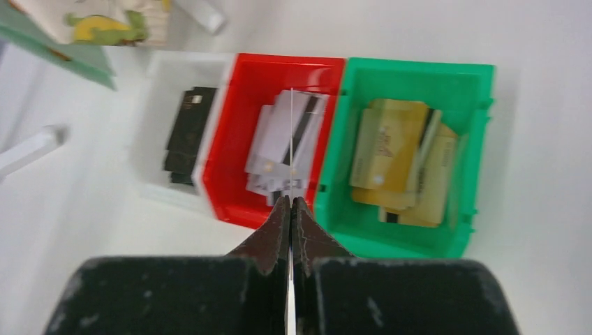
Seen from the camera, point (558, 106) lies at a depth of 28 cm.
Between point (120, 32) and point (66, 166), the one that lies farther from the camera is point (66, 166).
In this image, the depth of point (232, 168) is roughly 33 cm.
